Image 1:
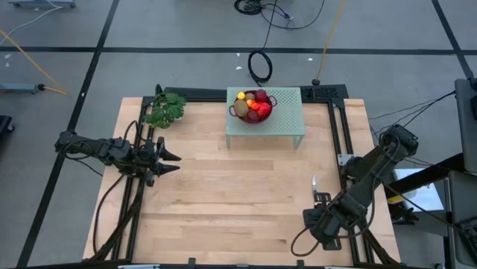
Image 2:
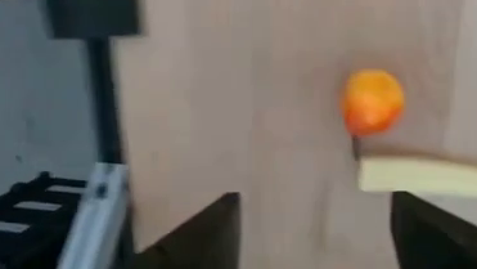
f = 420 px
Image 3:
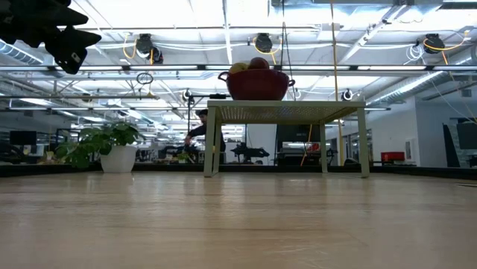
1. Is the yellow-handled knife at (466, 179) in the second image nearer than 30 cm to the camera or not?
Yes.
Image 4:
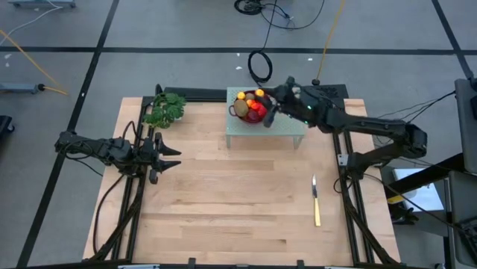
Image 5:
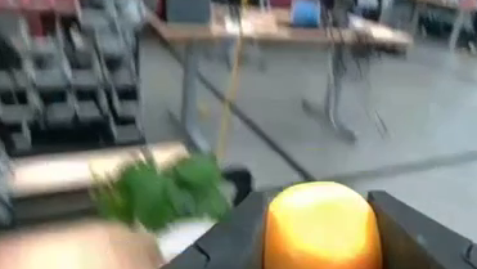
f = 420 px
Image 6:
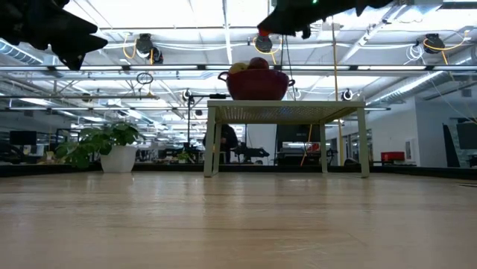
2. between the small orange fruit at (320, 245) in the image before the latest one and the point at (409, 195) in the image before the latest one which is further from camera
The point at (409, 195) in the image before the latest one.
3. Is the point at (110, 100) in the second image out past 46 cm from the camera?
No.
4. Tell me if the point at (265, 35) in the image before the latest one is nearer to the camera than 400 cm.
Yes.
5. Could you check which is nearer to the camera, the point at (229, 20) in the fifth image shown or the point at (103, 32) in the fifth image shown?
The point at (103, 32) in the fifth image shown.
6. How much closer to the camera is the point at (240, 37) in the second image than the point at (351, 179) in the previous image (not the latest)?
225.5 cm.
